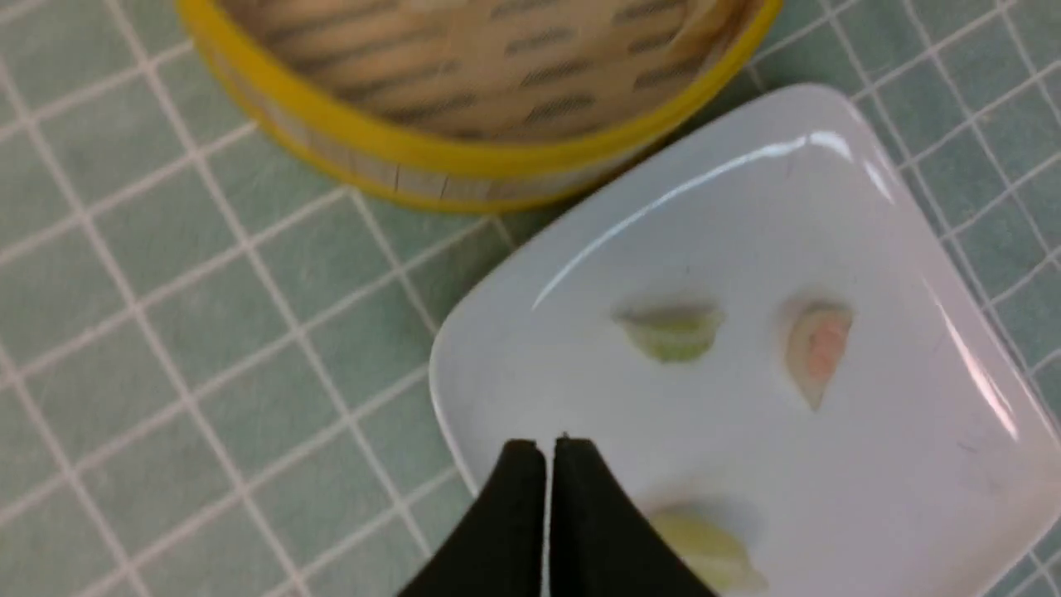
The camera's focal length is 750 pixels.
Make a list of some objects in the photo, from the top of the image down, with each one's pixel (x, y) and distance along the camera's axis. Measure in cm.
bamboo steamer basket: [449, 105]; 30.0 cm
dumpling: [817, 341]; 34.7 cm
white square plate: [927, 465]; 35.4 cm

